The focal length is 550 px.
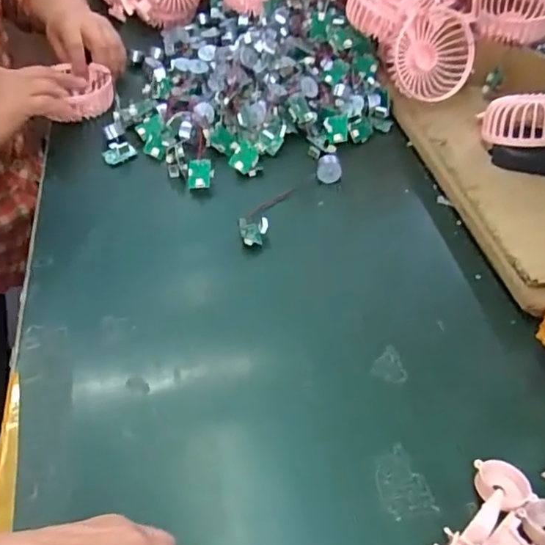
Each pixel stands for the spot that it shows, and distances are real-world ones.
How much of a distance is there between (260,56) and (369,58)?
0.124m

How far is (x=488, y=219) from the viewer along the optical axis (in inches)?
18.23

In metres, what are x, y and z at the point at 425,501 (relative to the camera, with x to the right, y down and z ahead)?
(0.089, 0.133, 0.318)

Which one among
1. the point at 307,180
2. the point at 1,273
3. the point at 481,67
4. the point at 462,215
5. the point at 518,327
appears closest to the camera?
the point at 518,327

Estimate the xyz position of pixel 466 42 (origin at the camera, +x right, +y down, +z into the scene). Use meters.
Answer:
(0.202, -0.240, 0.584)

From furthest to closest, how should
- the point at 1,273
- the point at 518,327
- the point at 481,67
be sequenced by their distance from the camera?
the point at 1,273, the point at 481,67, the point at 518,327

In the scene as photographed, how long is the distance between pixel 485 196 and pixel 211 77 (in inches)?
12.95

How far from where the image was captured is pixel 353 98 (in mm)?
608

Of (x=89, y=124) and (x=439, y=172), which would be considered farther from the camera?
(x=89, y=124)

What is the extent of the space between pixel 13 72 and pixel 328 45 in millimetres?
334

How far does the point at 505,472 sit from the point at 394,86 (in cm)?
42.5

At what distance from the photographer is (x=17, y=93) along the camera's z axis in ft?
1.754

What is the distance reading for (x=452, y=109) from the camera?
580mm

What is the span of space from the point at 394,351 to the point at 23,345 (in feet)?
0.882

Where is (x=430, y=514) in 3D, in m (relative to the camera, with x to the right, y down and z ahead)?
(0.090, 0.139, 0.312)

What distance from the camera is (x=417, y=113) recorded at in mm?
577

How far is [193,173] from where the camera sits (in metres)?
0.517

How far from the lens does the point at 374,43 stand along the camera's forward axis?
62.7cm

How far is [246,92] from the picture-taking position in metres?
0.597

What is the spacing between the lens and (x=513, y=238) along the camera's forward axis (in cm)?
44.6

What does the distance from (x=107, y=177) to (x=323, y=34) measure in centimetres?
28.9

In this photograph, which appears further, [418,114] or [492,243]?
[418,114]
